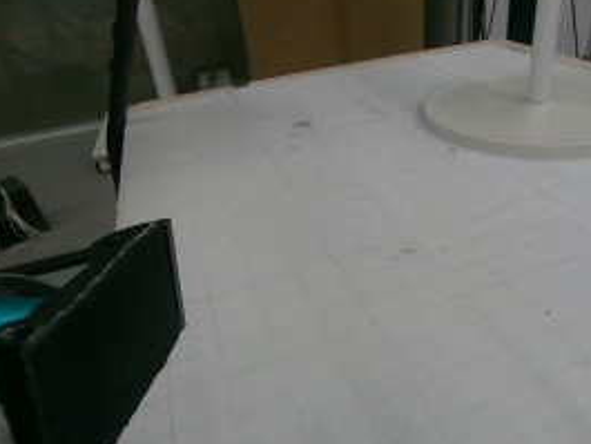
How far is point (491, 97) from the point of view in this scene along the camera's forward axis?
1.473ft

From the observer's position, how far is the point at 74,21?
2.506m

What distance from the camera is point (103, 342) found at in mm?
72

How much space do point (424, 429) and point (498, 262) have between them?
0.368 ft

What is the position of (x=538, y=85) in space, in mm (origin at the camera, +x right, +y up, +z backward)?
(217, 122, -409)

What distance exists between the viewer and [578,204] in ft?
0.950

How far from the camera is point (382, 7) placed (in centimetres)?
186.1

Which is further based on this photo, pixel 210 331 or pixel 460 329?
pixel 210 331

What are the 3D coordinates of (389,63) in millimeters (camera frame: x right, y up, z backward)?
(129, 217, -652)

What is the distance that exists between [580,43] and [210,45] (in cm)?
176.9

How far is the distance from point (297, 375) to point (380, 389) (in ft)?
0.119

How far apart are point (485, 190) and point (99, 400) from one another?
30.0 centimetres

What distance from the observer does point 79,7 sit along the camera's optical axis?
97.70 inches

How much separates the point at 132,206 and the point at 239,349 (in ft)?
0.612

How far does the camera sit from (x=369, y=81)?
58.5cm

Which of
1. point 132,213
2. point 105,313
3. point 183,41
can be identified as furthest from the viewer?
point 183,41

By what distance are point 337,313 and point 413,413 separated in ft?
0.221

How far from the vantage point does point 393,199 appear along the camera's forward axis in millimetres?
328

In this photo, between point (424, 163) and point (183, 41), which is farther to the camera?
point (183, 41)

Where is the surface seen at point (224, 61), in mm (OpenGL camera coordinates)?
(-350, 810, -2492)

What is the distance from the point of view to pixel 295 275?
0.272 metres

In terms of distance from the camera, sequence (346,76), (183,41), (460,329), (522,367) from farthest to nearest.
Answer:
1. (183,41)
2. (346,76)
3. (460,329)
4. (522,367)

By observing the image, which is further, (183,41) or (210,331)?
(183,41)
